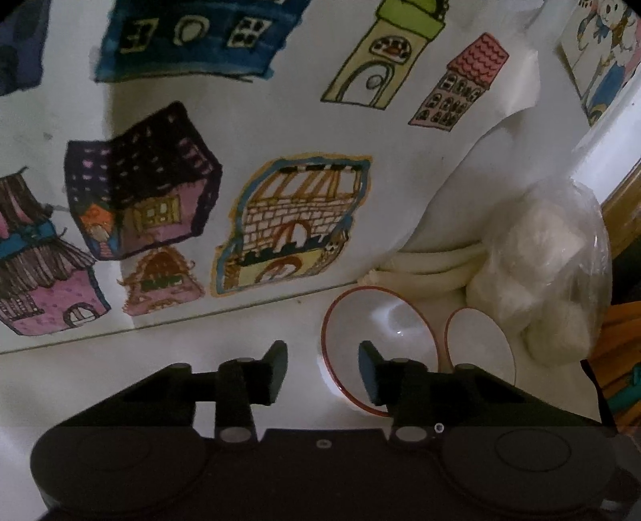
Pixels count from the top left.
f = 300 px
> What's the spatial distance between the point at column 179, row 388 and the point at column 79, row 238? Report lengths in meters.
Around 0.074 meters.
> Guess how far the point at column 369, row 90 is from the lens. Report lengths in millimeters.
About 100 millimeters from the camera.
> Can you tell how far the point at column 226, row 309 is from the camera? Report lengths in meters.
Close to 0.183 meters.
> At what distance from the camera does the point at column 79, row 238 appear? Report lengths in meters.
0.090 meters from the camera.
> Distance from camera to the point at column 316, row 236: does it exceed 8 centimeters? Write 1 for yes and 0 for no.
1
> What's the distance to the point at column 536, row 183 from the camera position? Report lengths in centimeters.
25.1 centimeters from the camera.
